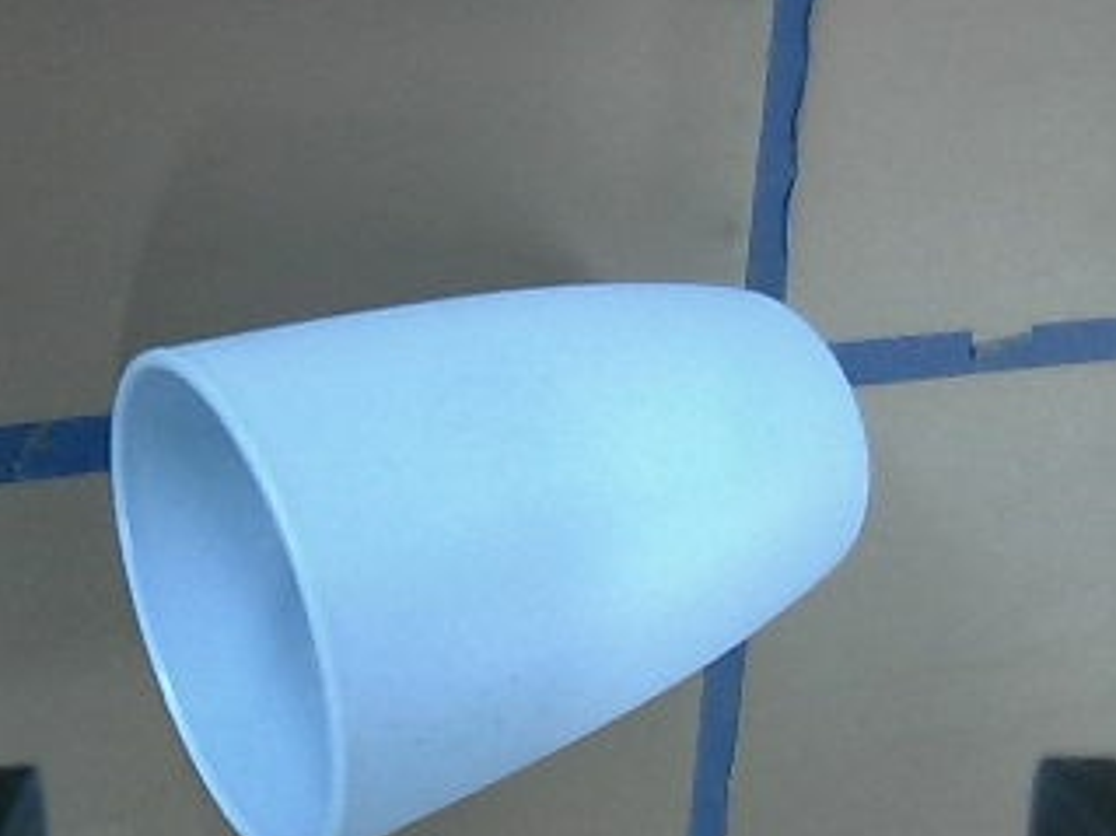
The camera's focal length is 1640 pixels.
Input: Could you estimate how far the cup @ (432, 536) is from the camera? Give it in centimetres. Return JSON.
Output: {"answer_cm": 21.4}
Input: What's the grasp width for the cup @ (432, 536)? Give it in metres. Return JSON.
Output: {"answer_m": 0.067}
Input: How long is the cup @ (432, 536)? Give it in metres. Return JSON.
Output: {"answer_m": 0.117}
